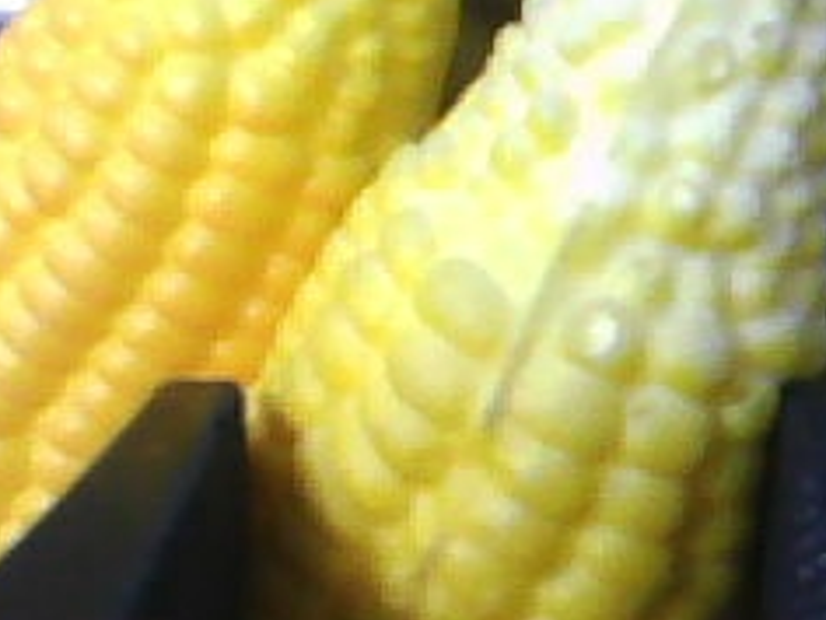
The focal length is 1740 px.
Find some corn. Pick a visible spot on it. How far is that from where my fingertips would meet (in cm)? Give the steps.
Where the fingertips would meet: pixel (515, 517), depth ≈ 12.0 cm
Corn: pixel (540, 341), depth ≈ 10.7 cm
Forward = object depth - fingertip depth = 10.7 - 12.0 = -1.3 cm
Right of the fingertips ≈ 0.2 cm
Down from the fingertips ≈ -1.4 cm
Straight-line distance = √(forward² + right² + down²) = √((-1.3)² + 0.2² + (-1.4)²) = 1.9 cm
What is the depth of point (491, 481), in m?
0.107
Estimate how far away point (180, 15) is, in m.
0.135
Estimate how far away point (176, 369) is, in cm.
13.5
